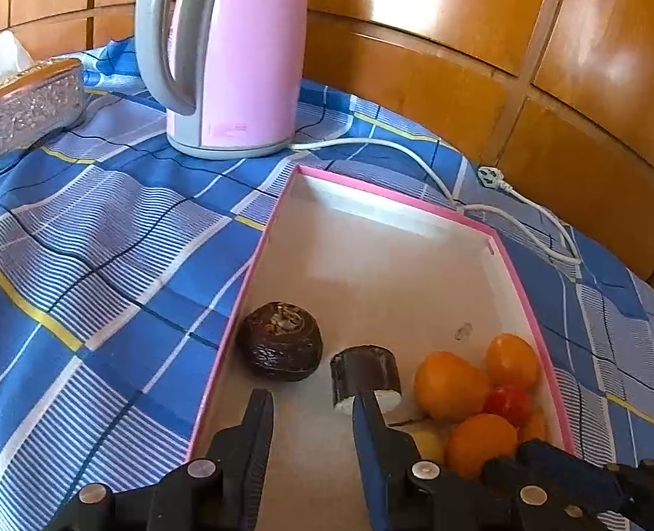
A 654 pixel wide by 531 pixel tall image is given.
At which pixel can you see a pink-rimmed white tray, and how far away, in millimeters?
(508, 273), 262 millimeters

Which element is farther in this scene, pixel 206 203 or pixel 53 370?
pixel 206 203

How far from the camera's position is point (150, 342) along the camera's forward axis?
0.171m

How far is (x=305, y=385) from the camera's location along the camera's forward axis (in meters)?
0.171

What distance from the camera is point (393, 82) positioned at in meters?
0.455

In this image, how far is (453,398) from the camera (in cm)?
16.0

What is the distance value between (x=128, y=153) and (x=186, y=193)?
111 mm

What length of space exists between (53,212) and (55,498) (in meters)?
0.228

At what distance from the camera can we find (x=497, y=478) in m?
0.115

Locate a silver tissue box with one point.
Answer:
[19, 112]

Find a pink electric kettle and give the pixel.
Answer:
(225,41)

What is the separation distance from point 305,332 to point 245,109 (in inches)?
9.40

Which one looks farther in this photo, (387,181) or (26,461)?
(387,181)

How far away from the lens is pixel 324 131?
0.446 metres

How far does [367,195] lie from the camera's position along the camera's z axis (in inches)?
11.69

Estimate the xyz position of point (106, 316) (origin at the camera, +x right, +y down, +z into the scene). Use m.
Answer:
(-0.122, 0.025, 0.172)

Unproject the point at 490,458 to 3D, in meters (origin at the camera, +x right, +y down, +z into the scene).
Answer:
(0.075, 0.084, 0.133)

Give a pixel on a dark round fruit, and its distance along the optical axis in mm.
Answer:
(279,341), 160 mm

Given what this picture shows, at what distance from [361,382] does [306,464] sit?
0.045 m

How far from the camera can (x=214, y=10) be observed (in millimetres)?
241

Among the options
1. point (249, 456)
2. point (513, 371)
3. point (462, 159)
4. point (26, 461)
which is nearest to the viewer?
point (249, 456)
